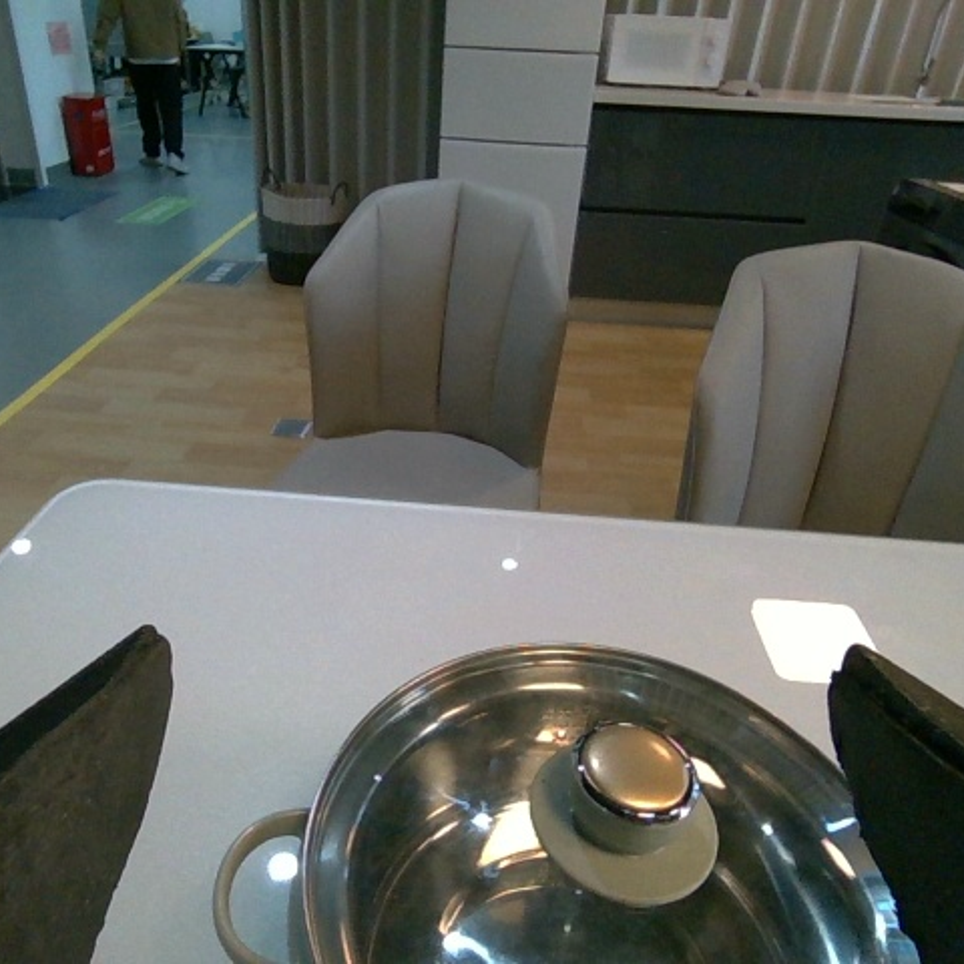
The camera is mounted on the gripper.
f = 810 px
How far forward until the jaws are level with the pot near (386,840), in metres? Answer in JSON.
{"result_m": 0.157}
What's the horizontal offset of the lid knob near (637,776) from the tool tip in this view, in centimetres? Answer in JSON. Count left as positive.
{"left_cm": -6.8}
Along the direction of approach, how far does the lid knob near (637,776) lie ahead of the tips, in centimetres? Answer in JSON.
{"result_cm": 12.0}
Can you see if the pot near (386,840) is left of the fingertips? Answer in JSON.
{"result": true}
